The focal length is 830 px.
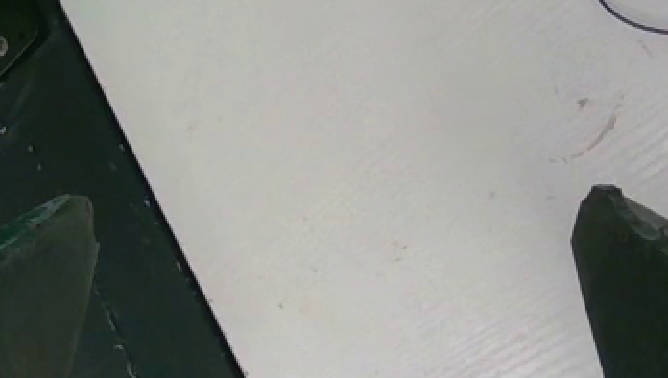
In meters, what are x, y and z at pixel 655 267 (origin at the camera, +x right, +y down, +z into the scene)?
(0.044, 0.010, 0.113)

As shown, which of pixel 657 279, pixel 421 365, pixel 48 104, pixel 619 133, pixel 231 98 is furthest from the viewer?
pixel 48 104

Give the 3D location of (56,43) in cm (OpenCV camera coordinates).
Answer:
(-18.3, -9.7, 54.2)

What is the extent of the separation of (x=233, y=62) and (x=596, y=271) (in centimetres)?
35.7

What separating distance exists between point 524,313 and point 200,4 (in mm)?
253

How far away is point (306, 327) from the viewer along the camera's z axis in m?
0.447

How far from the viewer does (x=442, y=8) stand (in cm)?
40.7

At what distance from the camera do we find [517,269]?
390 millimetres

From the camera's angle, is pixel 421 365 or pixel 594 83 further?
pixel 421 365

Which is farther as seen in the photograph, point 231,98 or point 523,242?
point 231,98

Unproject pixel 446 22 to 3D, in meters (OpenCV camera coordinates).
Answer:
(0.056, -0.084, 0.407)

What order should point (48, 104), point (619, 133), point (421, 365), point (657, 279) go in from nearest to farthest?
point (657, 279)
point (619, 133)
point (421, 365)
point (48, 104)

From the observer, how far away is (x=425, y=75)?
1.352ft

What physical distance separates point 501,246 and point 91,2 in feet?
1.009

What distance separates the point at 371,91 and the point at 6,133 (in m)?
0.278

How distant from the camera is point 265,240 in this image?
459 mm

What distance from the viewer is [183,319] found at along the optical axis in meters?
0.488

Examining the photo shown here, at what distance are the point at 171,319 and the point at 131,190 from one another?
82mm

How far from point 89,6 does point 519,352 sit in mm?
340

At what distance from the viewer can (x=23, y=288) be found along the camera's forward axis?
118 millimetres

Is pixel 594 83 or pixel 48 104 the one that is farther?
pixel 48 104

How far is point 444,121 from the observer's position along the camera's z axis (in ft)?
1.335

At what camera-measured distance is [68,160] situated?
1.754 feet
